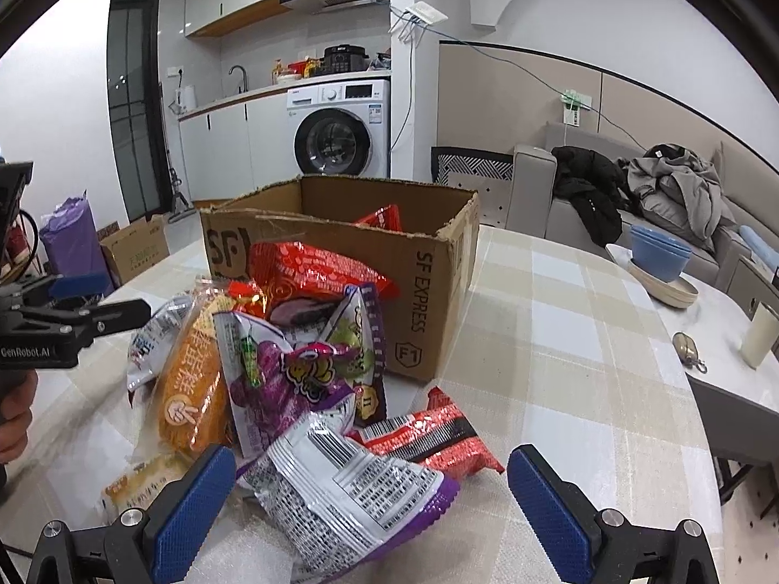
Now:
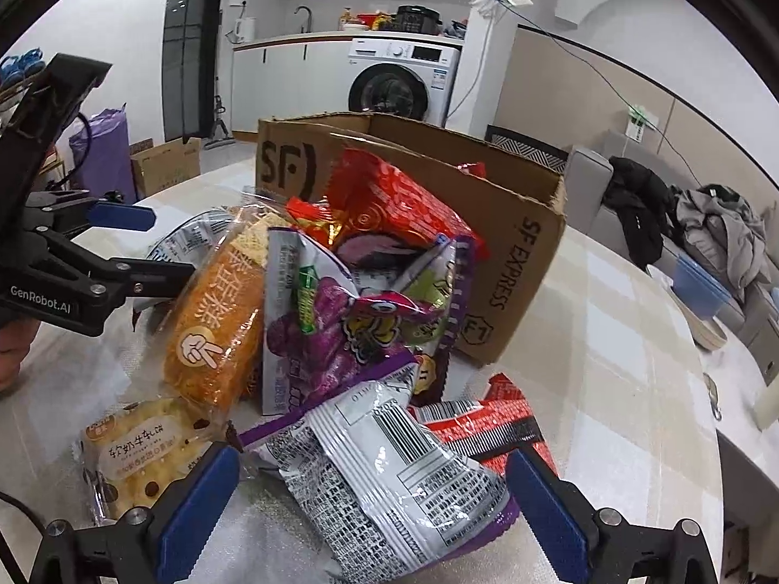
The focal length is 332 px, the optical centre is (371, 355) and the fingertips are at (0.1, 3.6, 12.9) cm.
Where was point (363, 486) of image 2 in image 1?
[307, 490]
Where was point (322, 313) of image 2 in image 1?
[263, 369]
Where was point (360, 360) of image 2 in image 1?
[312, 400]
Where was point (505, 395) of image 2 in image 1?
[438, 404]
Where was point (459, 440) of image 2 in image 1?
[397, 448]
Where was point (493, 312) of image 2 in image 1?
[417, 336]
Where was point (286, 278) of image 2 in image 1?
[234, 348]
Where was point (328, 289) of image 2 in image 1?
[267, 349]
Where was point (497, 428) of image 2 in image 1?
[430, 432]
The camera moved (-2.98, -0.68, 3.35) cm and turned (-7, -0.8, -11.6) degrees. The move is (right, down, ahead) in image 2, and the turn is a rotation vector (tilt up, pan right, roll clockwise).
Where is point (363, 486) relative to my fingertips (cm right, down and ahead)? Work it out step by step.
In image 1: (307, 490)
Lens distortion: too large to triangulate
Estimated depth ≈ 9.5 cm
Right of the camera ≈ -0.2 cm
Down from the camera ≈ 4.0 cm
Offset = (right, down, depth) - fingertips = (-0.2, 4.0, 9.5) - (0.1, 3.6, 12.9) = (-0.3, 0.4, -3.4) cm
If I closed now, would that point be between the fingertips? maybe
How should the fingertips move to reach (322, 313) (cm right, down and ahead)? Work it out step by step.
In image 1: (263, 369)
Lens distortion: small
With the camera's turn undone = (263, 369) rotated by (7, 0.8, 11.6) degrees = (271, 307)
Shift in x = 271 - 322 = -51 px
Pixels from centre = 271 - 371 = -100 px
Depth = (focal length · move right - pixels from centre · move ahead) / shift = (332 · (-2.98) - (-100) · 3.35) / (-51) = (-989.36 - (-335)) / (-51) = -654.36 / (-51) = 12.8 cm
Right of the camera = (x - centre x) · depth / focal length = (322 - 371) · 12.8 / 332 = -1.9 cm
Down from the camera = (y - centre y) · depth / focal length = (313 - 355) · 12.8 / 332 = -1.6 cm
Offset = (right, down, depth) - fingertips = (-1.9, -1.6, 12.8) - (0.1, 3.6, 12.9) = (-2.0, -5.2, -0.1) cm
If I closed now, would that point be between the fingertips? no
